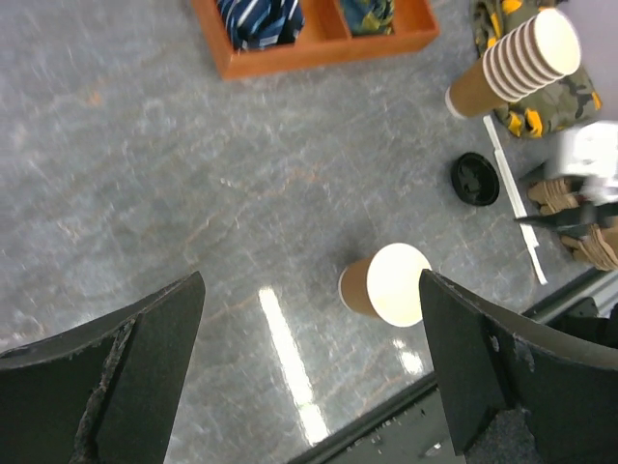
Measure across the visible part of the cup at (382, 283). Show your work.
True span ≈ 7.8 cm
Endpoints: (377, 317), (389, 244)
Span in pixels = sqrt((389 - 377)^2 + (317 - 244)^2) = 74 px
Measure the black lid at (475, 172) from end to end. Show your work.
True span ≈ 8.6 cm
Endpoints: (475, 153), (475, 205)
Span in pixels = 205 - 153 = 52 px
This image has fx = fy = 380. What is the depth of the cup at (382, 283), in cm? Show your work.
Depth = focal length * true span / span in pixels = 380 * 7.8 / 74 = 40.1 cm
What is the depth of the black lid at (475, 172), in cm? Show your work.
Depth = focal length * true span / span in pixels = 380 * 8.6 / 52 = 62.8 cm
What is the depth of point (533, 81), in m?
0.50
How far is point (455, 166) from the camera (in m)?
0.58
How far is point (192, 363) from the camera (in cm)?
39.2
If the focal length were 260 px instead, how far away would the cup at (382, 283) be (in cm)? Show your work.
Depth = focal length * true span / span in pixels = 260 * 7.8 / 74 = 27.4 cm
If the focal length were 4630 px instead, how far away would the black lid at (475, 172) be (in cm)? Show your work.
Depth = focal length * true span / span in pixels = 4630 * 8.6 / 52 = 765.7 cm
